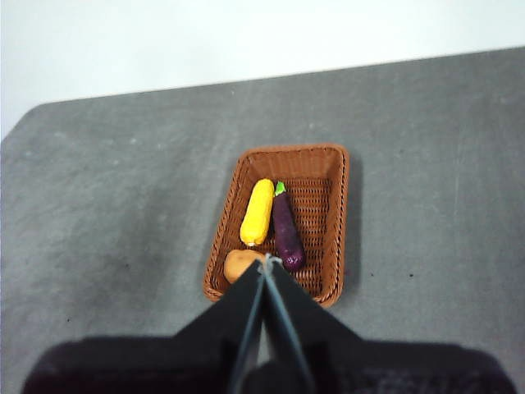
- how far away is the yellow corn from the camera in this shot
- 22.1 inches.
- Which is nearest the camera out of the basket and the eggplant?
- The eggplant.
- Could you tell me the width of the eggplant?
- 1.3 inches.
- Let's figure out how wide the yellow corn is.
- 1.5 inches.
